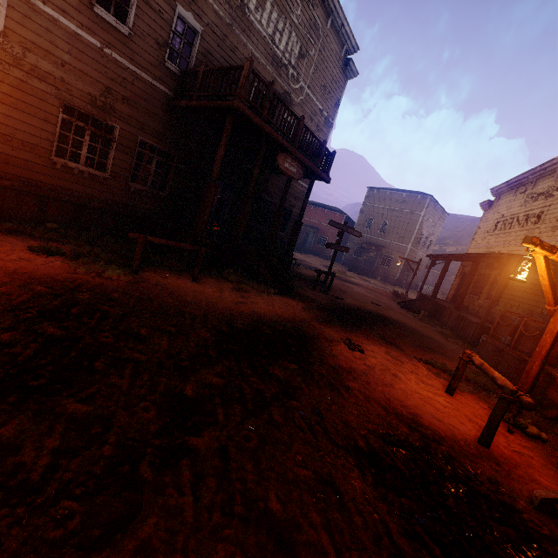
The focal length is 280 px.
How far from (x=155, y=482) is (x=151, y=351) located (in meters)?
1.81

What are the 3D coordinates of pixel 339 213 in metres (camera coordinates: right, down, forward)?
(8.50, -9.23, 39.12)

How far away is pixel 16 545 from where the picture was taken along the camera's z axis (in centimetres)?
142

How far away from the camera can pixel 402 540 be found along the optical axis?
2.10m

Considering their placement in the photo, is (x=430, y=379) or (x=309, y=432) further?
(x=430, y=379)

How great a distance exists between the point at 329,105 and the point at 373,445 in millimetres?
17407

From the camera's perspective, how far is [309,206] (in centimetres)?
4094

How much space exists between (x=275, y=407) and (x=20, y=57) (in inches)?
363

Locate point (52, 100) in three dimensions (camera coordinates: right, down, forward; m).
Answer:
(-5.64, -4.44, 6.95)

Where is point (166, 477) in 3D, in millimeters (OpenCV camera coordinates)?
(-808, 1430, 2012)

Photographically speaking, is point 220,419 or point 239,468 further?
point 220,419

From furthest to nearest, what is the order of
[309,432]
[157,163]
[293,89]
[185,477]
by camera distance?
[157,163], [293,89], [309,432], [185,477]

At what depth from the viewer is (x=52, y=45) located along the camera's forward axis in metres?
6.63

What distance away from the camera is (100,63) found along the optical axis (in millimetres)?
7406

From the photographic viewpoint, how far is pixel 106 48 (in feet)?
24.3

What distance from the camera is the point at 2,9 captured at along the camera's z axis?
19.2ft

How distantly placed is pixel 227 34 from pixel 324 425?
40.8 feet

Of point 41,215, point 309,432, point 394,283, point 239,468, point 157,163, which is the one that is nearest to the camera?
point 239,468

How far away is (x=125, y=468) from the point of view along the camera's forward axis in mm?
1976

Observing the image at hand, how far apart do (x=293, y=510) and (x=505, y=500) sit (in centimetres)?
250

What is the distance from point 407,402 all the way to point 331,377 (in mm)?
1274

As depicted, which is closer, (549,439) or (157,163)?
(549,439)

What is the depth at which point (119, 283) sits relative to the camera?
17.8 feet
